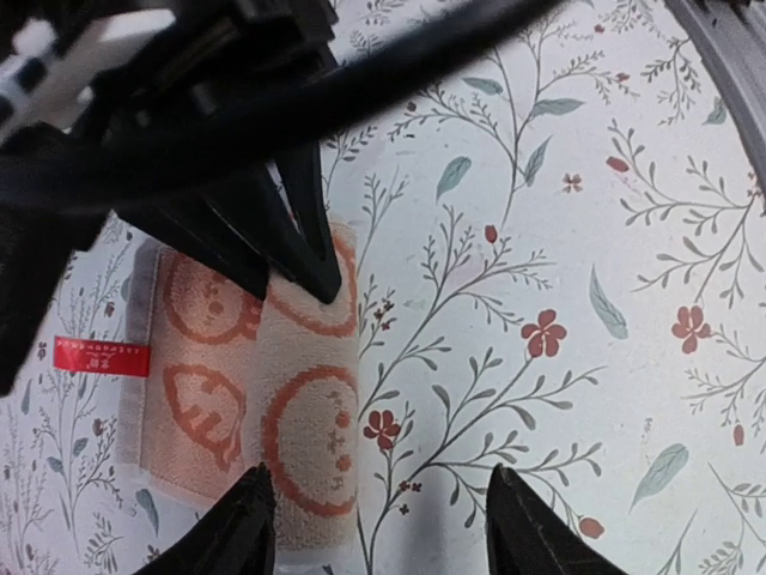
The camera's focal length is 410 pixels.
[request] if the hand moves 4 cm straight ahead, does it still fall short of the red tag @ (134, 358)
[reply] yep
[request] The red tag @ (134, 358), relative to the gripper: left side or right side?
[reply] left
